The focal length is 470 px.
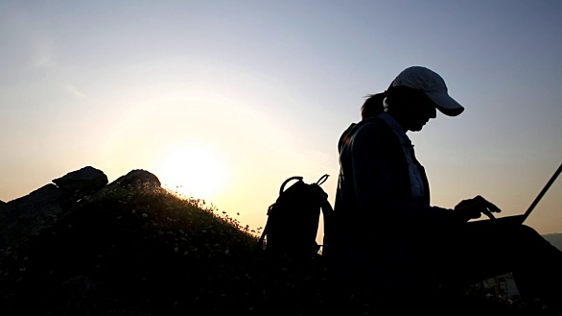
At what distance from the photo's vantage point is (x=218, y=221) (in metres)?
13.0

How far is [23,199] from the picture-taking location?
20239mm

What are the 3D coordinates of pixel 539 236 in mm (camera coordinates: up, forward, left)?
(-762, 4608, -2503)

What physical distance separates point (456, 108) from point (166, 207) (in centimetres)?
932

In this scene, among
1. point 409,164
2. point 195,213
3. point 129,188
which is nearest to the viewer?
point 409,164

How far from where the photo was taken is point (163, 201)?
13.4 m

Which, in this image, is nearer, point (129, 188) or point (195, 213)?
point (195, 213)

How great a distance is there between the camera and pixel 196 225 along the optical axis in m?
12.1

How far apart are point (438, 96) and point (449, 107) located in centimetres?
17

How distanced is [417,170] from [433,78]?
104 centimetres

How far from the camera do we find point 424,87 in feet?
17.4

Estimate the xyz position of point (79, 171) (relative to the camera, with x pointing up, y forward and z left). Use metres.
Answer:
(-0.60, 21.16, 9.06)

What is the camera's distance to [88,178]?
20.6 m

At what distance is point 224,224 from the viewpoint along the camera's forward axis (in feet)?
42.6

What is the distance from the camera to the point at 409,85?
5.36 m

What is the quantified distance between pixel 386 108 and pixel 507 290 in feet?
13.9

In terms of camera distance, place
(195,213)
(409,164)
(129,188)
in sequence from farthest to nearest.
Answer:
(129,188) → (195,213) → (409,164)

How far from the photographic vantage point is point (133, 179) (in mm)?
18485

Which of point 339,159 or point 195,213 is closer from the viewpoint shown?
point 339,159

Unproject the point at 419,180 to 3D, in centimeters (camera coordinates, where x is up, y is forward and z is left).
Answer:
(-24, 523, -152)

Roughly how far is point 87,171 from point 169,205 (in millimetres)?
9819

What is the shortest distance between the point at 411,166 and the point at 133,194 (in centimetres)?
1025
